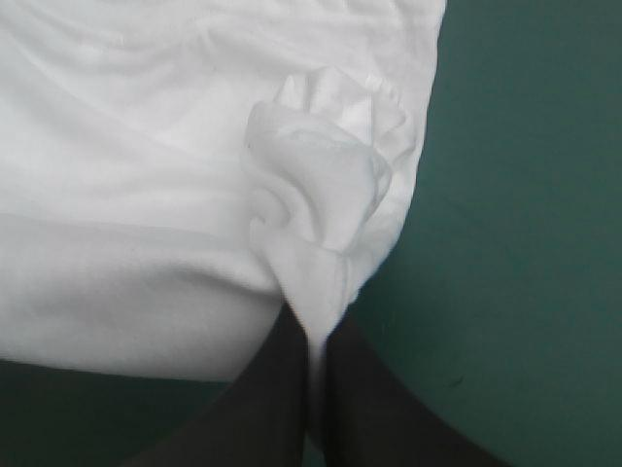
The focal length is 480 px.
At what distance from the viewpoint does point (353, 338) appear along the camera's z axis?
9.9 cm

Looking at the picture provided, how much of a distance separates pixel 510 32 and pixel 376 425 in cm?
25.4

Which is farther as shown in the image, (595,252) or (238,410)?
(595,252)

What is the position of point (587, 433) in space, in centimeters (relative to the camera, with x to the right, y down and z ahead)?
(13.8, 11.0, 24.0)

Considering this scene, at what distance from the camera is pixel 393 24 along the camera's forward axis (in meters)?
0.26

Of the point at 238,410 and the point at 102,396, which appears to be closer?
the point at 238,410

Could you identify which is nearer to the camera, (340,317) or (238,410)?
(238,410)

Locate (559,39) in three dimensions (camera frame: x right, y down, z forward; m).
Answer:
(0.134, -0.092, 0.261)

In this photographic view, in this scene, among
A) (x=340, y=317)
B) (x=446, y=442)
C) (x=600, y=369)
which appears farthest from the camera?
(x=600, y=369)

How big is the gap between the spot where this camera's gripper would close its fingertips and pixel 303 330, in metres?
0.02

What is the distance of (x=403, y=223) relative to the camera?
0.26m

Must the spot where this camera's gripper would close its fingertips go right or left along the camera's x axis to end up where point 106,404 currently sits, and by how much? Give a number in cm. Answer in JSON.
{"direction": "left", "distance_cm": 11.4}

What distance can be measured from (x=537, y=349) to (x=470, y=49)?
163 mm

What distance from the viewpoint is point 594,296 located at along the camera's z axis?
0.25m

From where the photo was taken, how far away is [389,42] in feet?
0.86

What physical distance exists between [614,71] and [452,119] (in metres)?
0.09

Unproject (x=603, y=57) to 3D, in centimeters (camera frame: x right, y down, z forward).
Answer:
(15.6, -8.1, 25.7)

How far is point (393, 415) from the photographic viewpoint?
2.85 inches

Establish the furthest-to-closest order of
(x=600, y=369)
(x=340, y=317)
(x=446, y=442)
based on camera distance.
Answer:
1. (x=600, y=369)
2. (x=340, y=317)
3. (x=446, y=442)

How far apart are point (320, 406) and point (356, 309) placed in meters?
0.16

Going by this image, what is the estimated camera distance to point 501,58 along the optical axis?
26.4 centimetres

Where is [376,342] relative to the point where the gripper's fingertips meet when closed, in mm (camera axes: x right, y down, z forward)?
(34, 38, 134)

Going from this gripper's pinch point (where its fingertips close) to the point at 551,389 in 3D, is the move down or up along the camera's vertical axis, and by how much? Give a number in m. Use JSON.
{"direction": "down", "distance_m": 0.058}

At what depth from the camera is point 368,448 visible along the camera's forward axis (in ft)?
0.21

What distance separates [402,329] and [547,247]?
8.6 centimetres

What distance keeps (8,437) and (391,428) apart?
0.946ft

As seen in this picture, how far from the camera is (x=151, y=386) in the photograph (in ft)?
0.87
